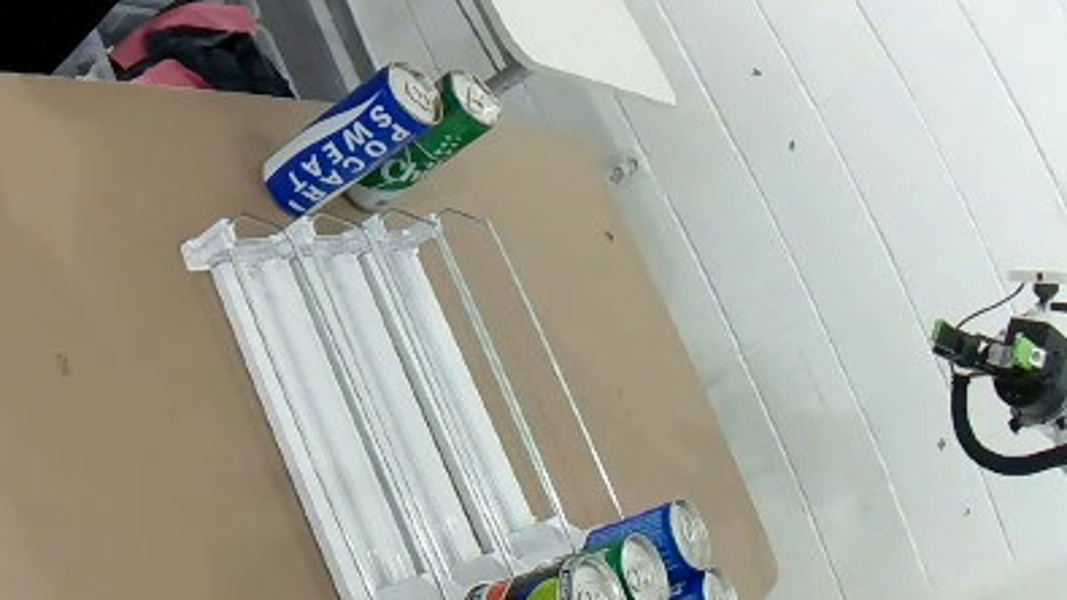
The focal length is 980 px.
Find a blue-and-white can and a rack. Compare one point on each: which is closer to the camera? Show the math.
Blue-and-white can: pixel (673, 525), depth: about 62.2 cm
Rack: pixel (360, 322), depth: about 68.8 cm
Comparison: 62.2 < 68.8
Closer to the camera: blue-and-white can
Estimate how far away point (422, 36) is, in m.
2.50
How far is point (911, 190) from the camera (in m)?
1.75
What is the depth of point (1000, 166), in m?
1.63
